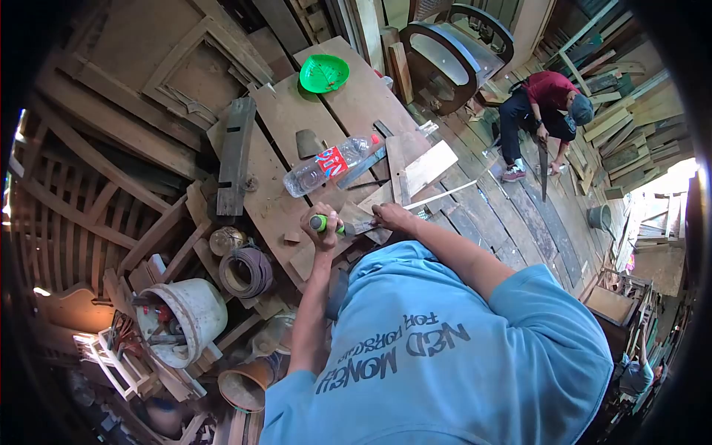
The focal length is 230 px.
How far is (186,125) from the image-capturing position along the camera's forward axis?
664 mm

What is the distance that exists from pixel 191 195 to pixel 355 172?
2.434 ft

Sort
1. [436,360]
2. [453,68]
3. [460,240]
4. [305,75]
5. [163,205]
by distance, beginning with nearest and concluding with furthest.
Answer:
[436,360], [460,240], [305,75], [163,205], [453,68]

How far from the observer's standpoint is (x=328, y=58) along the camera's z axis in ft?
2.311

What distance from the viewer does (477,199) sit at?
138.6 centimetres

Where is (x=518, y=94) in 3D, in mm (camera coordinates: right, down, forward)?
(1344, -1087, 1248)

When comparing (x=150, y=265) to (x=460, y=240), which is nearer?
(x=460, y=240)

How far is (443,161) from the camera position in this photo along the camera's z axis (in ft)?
2.303

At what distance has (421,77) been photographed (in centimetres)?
127.2

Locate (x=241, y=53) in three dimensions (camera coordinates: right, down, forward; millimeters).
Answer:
(-427, -668, 602)

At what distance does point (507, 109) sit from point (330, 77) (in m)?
1.333

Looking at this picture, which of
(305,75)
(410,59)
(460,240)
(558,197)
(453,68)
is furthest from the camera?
(558,197)

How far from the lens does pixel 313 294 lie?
45.2 centimetres

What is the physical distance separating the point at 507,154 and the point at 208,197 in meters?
1.847

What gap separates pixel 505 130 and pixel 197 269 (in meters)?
2.316

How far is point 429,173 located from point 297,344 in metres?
0.626

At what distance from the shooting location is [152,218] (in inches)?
35.32

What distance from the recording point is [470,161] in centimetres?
138.0

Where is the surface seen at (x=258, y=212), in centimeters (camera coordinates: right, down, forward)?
(-32.4, -5.1, 73.6)

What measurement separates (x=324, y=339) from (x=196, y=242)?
712 millimetres

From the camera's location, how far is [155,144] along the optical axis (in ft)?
2.042

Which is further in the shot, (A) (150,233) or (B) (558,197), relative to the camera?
(B) (558,197)

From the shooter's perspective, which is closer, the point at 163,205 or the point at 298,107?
the point at 298,107
